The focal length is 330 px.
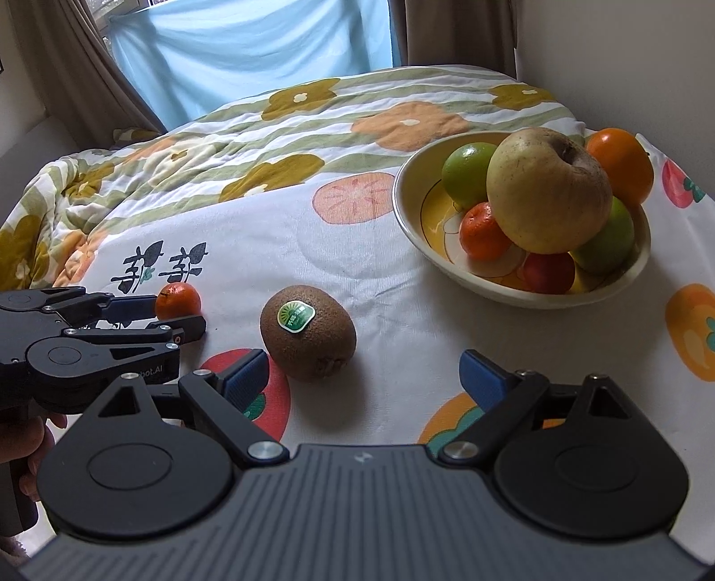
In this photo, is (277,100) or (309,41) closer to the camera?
(277,100)

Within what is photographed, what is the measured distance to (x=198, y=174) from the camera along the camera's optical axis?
0.826 meters

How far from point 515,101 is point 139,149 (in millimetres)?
1353

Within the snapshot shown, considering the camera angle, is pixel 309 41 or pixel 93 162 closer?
pixel 93 162

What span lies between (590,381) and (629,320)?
0.149 meters

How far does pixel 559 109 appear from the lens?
688 mm

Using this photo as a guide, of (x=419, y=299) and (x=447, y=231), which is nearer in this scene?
(x=419, y=299)

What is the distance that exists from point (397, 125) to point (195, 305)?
0.710 meters

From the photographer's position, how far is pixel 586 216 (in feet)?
0.443

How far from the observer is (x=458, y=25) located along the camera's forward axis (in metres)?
1.067

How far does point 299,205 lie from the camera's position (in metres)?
0.304

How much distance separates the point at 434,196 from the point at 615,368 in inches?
7.55

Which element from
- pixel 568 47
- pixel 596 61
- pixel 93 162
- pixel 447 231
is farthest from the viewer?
pixel 93 162

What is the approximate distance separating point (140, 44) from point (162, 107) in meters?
0.373

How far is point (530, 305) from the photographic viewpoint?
16.5 centimetres

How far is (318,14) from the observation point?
1133mm

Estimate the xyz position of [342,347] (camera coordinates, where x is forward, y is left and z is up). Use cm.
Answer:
(17.1, 1.0, -3.8)

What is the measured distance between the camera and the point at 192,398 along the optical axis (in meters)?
0.072

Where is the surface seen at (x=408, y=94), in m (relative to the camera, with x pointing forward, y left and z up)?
(0.900, -0.142, 0.546)

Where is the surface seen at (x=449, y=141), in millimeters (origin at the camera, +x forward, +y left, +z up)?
(277, -79, 121)

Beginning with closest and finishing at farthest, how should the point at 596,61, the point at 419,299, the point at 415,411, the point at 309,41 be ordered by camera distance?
the point at 415,411 < the point at 419,299 < the point at 596,61 < the point at 309,41

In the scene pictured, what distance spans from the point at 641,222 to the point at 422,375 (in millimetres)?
193

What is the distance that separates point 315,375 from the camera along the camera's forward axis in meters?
0.170
